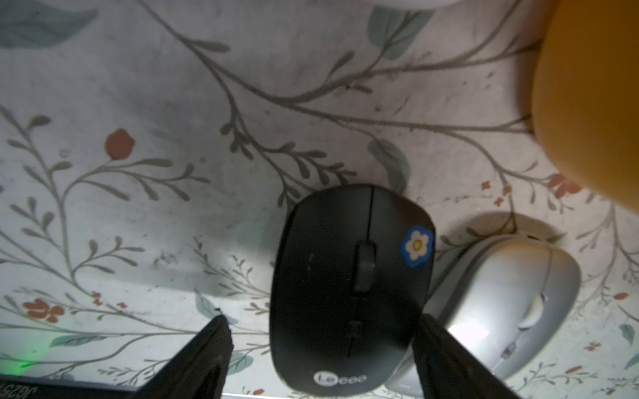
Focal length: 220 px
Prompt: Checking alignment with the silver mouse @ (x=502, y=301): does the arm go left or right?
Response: Going by the photo, right.

